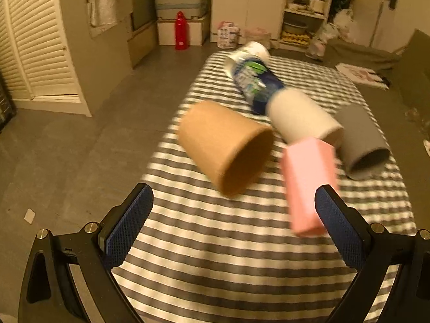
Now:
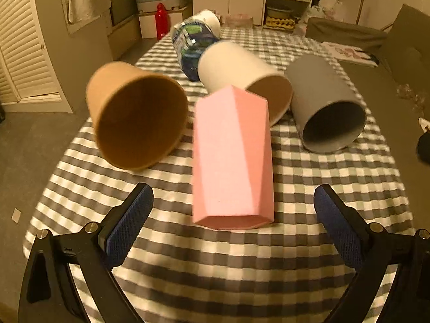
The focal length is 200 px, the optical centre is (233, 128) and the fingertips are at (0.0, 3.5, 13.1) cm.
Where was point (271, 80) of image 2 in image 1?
[335, 131]
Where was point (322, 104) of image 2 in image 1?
[364, 150]
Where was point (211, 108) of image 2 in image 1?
[302, 155]
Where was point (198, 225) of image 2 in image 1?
[291, 235]
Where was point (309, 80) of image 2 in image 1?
[355, 128]
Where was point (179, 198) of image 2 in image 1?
[272, 217]
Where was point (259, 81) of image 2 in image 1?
[330, 134]
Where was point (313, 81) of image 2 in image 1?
[358, 129]
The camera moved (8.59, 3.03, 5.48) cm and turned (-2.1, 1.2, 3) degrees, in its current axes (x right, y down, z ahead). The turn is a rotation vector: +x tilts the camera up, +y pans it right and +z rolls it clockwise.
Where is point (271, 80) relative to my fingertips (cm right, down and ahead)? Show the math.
Same point in image 1: (335, 131)
Lens distortion: too large to triangulate
Depth by eye ≈ 17.1 cm
Right of the camera ≈ 3.3 cm
Down from the camera ≈ -4.3 cm
From the fingertips = (right, down, depth) - fingertips = (3.3, -4.3, 17.1) - (0.0, 3.5, 13.1) = (3.3, -7.8, 4.0) cm
If I closed now, would that point be between the fingertips? no
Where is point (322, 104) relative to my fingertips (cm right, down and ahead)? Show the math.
Same point in image 1: (364, 150)
Lens distortion: too large to triangulate
Depth by eye ≈ 15.4 cm
Right of the camera ≈ 7.4 cm
Down from the camera ≈ -2.0 cm
From the fingertips = (right, down, depth) - fingertips = (7.4, -2.0, 15.4) - (0.0, 3.5, 13.1) = (7.4, -5.5, 2.3) cm
If I closed now, would that point be between the fingertips? no
